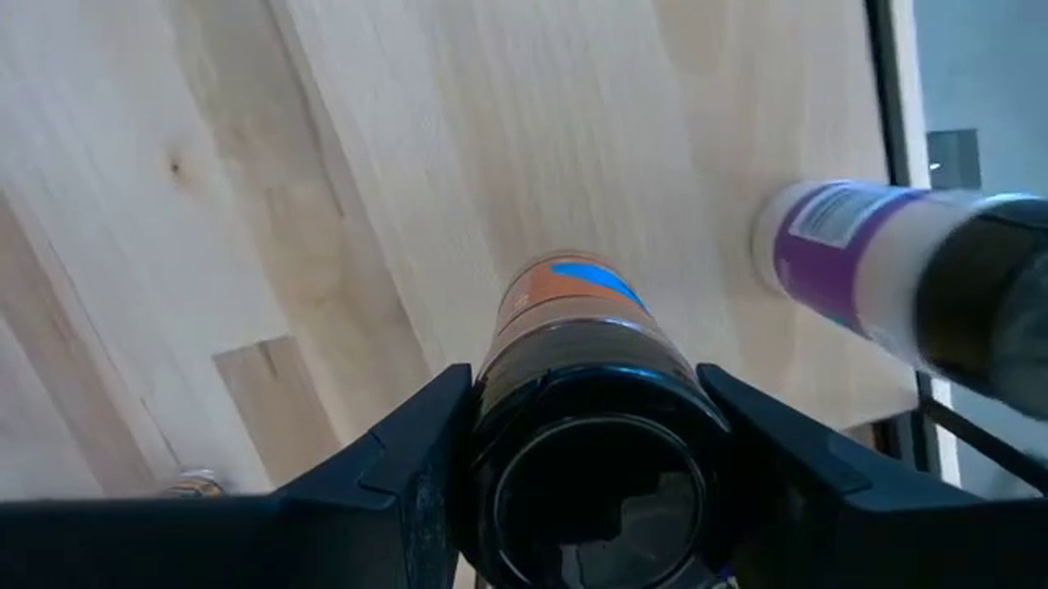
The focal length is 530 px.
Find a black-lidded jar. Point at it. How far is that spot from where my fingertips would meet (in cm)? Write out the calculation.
Where the fingertips would meet: at (585, 386), depth ≈ 10.9 cm
Black-lidded jar: at (595, 493), depth ≈ 7.3 cm
Forward = object depth - fingertip depth = 7.3 - 10.9 = -3.6 cm
Right of the fingertips ≈ -0.2 cm
Down from the fingertips ≈ 0.9 cm
Distance = sqrt(forward^2 + right^2 + down^2) = sqrt((-3.6)^2 + (-0.2)^2 + 0.9^2) = 3.7 cm
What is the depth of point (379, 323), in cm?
26.0
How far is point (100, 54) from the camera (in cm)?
22.7
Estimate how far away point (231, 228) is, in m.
0.247
